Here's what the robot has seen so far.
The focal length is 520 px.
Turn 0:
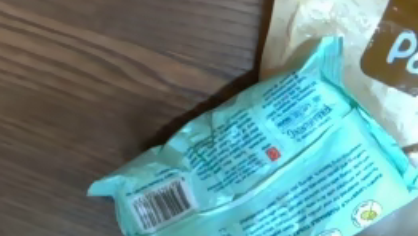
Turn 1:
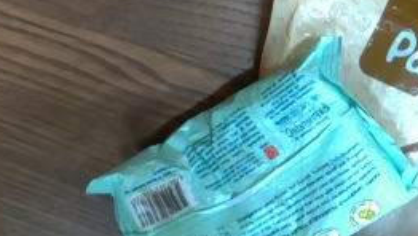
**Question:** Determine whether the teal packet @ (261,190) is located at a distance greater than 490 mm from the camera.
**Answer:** no

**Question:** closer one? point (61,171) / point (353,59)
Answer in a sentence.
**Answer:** Of point (61,171) and point (353,59), nearest the camera position is point (353,59).

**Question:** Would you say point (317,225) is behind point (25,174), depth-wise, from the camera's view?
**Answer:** no

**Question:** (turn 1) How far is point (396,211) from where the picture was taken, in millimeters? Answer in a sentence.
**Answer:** From where the picture was taken, point (396,211) is about 225 mm away.

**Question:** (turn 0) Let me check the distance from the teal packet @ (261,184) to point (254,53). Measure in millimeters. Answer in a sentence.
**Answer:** From the teal packet @ (261,184) to point (254,53) it is 69 mm.

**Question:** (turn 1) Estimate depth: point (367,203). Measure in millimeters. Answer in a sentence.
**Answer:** Point (367,203) is at a depth of 212 mm.

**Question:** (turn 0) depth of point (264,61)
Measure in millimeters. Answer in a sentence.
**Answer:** The distance between the camera and point (264,61) comes out to 238 mm.

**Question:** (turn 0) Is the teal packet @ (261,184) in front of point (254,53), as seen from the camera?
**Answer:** yes

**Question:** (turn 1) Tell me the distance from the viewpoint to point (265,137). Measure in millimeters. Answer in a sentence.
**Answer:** The camera is separated from point (265,137) by 218 mm.

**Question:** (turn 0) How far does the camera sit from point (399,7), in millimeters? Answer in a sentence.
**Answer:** Point (399,7) has a depth from the camera of 220 mm.

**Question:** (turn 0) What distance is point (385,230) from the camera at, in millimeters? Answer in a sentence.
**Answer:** The distance between the lens and point (385,230) is 225 mm.

